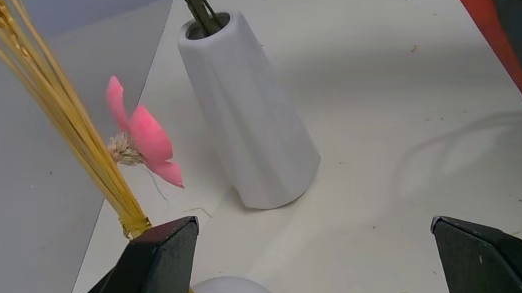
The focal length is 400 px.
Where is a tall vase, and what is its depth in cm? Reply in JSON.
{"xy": [269, 155], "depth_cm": 28.4}
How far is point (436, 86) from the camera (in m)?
0.344
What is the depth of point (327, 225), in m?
0.290
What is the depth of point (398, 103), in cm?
34.5
